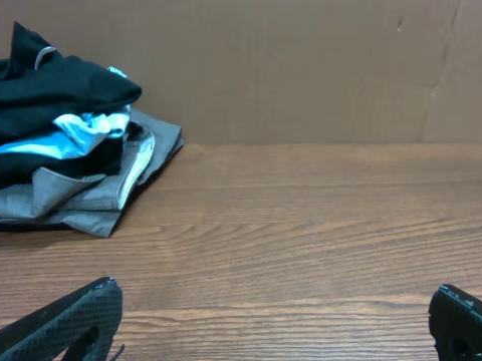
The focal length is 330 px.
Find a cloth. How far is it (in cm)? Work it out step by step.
Position in the image: (66, 143)
Opposite edges: (55, 120), (61, 158)
Apparent span = √((61 − 55)² + (158 − 120)²) = 38 px
Real span ≈ 3.9 cm
Depth = focal length × real span / apparent span = 330 × 3.9 / 38 = 33.9 cm
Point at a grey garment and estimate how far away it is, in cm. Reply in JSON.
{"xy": [81, 204], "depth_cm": 35.1}
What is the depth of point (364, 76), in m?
0.578
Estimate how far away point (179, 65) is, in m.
0.532
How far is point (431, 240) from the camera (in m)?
0.387
